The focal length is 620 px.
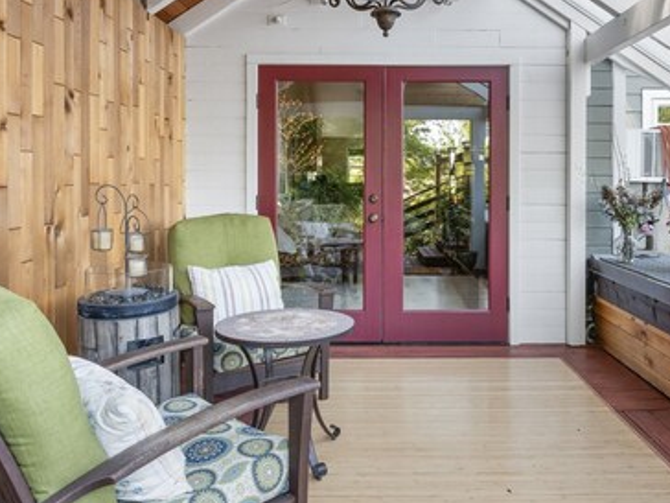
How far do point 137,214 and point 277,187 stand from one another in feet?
4.12

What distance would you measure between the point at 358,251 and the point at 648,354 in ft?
7.16

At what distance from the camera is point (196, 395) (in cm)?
262

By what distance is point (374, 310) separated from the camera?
16.1 ft

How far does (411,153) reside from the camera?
15.7 feet

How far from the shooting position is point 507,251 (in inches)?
188

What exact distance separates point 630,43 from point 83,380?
11.7ft

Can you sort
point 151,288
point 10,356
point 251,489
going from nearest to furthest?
point 10,356 < point 251,489 < point 151,288

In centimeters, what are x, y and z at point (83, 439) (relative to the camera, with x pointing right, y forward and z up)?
(-62, 164, -46)

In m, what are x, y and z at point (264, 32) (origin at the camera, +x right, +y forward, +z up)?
(-0.54, 4.74, 1.70)

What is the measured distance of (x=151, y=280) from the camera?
12.4ft

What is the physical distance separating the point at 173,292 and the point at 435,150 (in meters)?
2.50

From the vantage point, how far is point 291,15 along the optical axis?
471 cm

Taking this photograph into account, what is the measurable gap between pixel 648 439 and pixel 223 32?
13.0ft

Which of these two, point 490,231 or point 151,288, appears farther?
point 490,231

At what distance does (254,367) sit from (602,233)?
9.99 ft

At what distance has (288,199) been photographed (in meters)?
4.90

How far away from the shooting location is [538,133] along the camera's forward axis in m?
4.64

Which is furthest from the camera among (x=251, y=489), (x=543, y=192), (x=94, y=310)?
(x=543, y=192)

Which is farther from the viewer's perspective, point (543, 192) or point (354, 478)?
point (543, 192)

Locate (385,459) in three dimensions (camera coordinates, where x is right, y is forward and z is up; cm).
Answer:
(25, 300, -97)

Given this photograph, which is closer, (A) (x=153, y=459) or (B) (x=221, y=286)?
(A) (x=153, y=459)

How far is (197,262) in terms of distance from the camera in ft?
12.5
